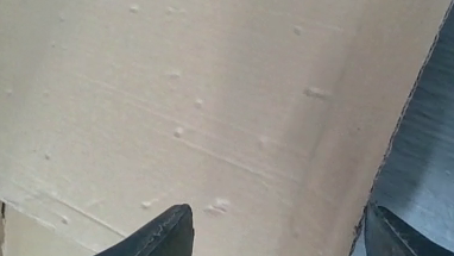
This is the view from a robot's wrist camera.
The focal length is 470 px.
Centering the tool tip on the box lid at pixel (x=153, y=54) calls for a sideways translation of 6.1 cm to the left.
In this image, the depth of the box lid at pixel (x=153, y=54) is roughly 23.2 cm.
